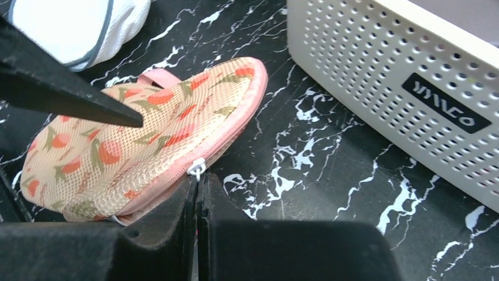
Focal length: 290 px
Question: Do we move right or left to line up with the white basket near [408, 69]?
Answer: Right

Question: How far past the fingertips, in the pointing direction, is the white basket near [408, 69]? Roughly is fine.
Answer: 9 centimeters

